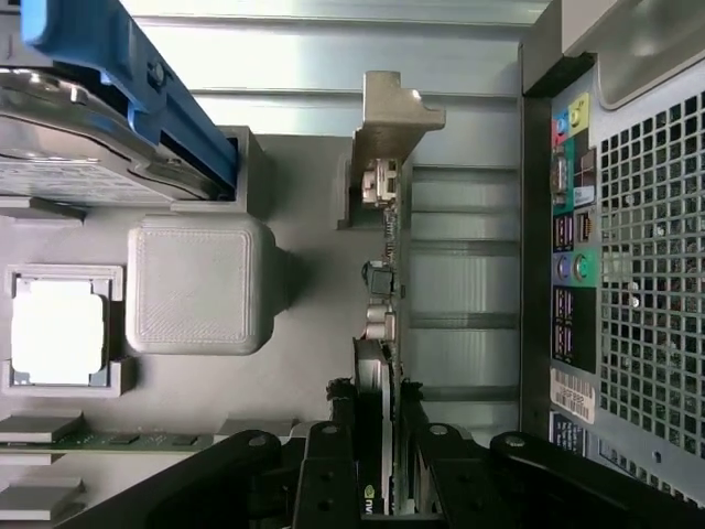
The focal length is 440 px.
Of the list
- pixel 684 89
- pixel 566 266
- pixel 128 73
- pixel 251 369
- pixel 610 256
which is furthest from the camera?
pixel 251 369

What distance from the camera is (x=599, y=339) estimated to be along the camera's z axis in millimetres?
181

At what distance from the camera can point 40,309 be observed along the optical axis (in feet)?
0.69

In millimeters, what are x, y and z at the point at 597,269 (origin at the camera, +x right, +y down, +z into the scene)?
(104, 0, 183)

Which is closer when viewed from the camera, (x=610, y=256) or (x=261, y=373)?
(x=610, y=256)

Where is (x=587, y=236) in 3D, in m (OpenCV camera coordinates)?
(0.104, -0.015, 0.190)

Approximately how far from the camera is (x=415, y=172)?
23.7 centimetres

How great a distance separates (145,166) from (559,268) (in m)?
0.19

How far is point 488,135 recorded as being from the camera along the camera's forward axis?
0.773 ft

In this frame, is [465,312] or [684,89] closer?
[684,89]

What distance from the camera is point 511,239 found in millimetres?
235

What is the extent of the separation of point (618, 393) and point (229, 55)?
247mm

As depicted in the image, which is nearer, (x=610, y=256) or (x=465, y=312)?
(x=610, y=256)

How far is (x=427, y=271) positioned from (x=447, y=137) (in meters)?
0.07

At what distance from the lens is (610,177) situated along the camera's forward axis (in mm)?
174

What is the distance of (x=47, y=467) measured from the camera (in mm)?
223

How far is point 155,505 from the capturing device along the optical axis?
0.250ft

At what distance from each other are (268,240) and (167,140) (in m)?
0.05

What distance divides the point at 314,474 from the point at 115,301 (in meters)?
0.17

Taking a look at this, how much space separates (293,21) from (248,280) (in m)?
0.20

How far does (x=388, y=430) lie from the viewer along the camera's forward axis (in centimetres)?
13.4

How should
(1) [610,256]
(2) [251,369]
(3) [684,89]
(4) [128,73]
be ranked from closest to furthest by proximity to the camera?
(4) [128,73] → (3) [684,89] → (1) [610,256] → (2) [251,369]

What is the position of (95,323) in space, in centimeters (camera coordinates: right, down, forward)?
(-12.5, 2.6, 20.9)
